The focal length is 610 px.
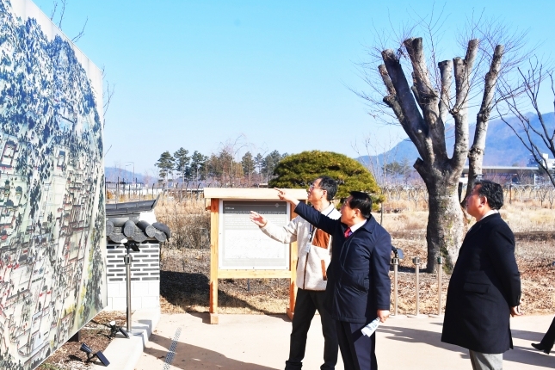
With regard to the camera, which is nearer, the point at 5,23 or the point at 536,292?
the point at 5,23

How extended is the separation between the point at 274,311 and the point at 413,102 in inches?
216

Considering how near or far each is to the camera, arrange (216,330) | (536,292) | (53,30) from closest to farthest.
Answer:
(53,30) < (216,330) < (536,292)

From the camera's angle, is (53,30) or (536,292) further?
(536,292)

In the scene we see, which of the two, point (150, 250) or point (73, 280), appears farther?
point (150, 250)

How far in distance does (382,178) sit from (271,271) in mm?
24545

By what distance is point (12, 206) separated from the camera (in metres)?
4.32

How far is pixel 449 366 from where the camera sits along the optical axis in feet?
21.1

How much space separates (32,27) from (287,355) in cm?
437

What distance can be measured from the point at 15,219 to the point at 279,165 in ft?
32.5

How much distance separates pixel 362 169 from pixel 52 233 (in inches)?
366

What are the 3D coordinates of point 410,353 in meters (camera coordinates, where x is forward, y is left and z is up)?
(6.96, -1.50, -1.91)

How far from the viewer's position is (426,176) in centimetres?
1231

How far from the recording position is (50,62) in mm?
5318

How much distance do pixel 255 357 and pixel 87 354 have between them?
1.82 metres

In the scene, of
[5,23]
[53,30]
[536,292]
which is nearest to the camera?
[5,23]

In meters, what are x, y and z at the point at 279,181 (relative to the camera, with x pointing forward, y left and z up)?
(13.72, -0.04, 0.06)

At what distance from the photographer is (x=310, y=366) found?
21.2ft

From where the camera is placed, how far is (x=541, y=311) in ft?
32.3

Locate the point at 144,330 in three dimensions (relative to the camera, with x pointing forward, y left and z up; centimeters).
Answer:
(734, 162, -177)

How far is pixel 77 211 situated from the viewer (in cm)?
622

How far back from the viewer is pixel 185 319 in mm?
8751

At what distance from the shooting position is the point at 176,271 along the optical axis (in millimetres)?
11877
